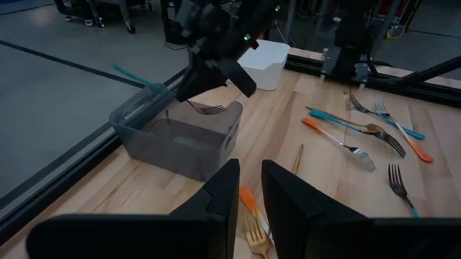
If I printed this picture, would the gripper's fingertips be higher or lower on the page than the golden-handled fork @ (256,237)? higher
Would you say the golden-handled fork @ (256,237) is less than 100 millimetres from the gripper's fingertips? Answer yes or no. no
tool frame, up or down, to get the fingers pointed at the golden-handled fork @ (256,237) down
